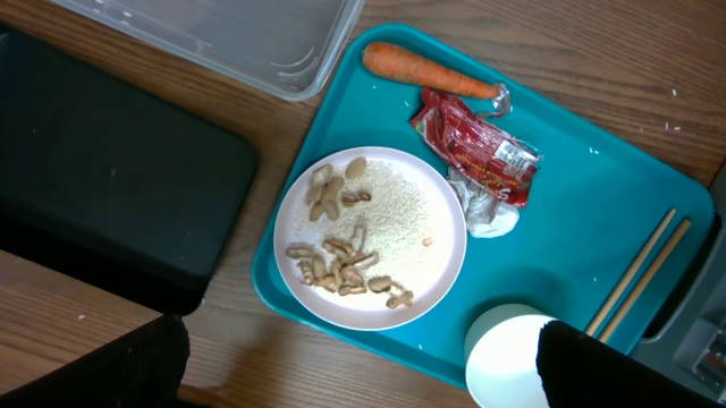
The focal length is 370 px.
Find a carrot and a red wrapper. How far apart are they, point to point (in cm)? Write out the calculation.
Carrot: at (391, 61), depth: about 31.7 cm
Red wrapper: at (478, 147), depth: about 34.6 cm
Difference in the image plane: about 10.9 cm
Depth difference = 34.6 - 31.7 = 2.9 cm
Total distance = sqrt(difference in the image plane^2 + depth difference^2) = sqrt(10.9^2 + 2.9^2) = 11.3 cm
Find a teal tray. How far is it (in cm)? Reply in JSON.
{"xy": [606, 190], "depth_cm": 37.7}
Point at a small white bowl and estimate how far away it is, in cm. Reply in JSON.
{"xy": [503, 336], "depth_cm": 39.8}
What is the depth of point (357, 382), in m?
0.414
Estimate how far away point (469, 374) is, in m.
0.366
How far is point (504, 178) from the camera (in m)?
0.344
